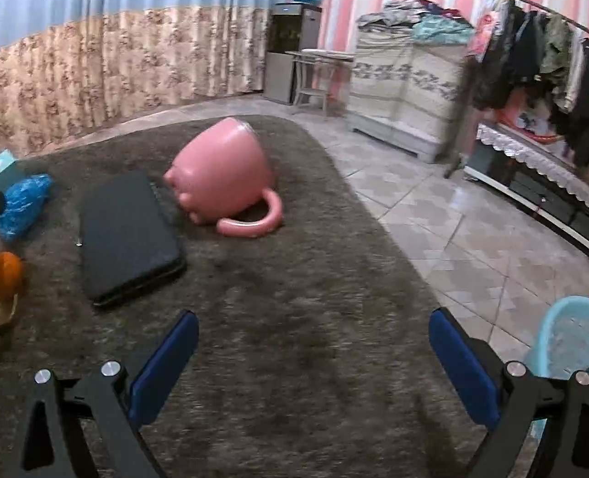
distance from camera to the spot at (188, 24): 176.1 cm.
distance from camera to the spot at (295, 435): 11.2 cm.
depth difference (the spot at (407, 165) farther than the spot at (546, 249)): 53.7 cm.
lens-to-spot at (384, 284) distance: 19.3 cm.
